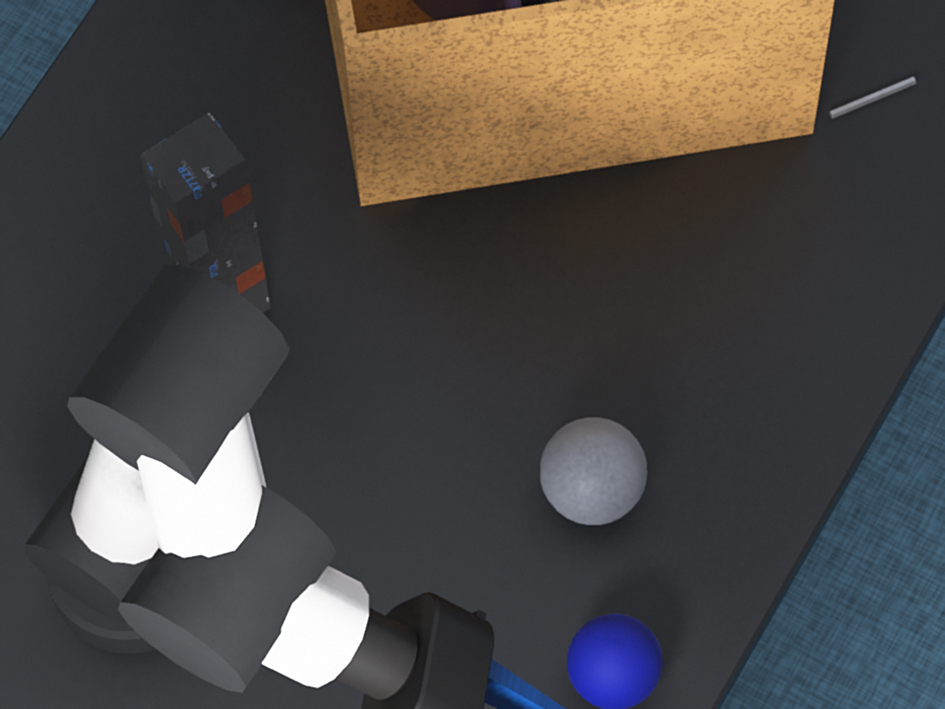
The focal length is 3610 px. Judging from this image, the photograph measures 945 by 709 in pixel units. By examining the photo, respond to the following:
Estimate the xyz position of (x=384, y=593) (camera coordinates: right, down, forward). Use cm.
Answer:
(-5.5, 14.9, 224.5)

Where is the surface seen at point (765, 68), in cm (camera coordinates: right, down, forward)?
(18.4, -18.0, 226.5)

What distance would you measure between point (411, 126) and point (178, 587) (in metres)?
0.51

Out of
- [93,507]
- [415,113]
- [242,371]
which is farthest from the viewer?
[415,113]

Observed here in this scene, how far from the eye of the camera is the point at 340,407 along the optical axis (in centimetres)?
229.4

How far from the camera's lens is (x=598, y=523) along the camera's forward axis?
2.23 metres

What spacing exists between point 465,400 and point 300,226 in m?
0.16

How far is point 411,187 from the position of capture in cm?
233.6

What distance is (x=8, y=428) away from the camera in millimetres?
2292

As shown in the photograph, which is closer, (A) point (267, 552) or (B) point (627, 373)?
(A) point (267, 552)

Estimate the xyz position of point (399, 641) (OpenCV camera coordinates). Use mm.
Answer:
(-39, 152, 1905)

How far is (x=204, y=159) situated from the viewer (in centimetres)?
212.0

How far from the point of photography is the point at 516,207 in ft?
7.70

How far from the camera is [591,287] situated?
232.4 cm

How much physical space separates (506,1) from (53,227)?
1.105ft

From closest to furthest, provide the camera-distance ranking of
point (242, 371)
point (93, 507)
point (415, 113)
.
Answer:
point (242, 371) → point (93, 507) → point (415, 113)

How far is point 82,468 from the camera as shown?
7.092ft

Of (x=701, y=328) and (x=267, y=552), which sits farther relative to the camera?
(x=701, y=328)

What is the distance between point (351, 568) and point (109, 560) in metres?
0.19

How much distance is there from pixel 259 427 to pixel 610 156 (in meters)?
0.29

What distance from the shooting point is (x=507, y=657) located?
2228 millimetres

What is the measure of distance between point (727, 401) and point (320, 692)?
0.32 meters

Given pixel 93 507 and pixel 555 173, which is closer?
pixel 93 507
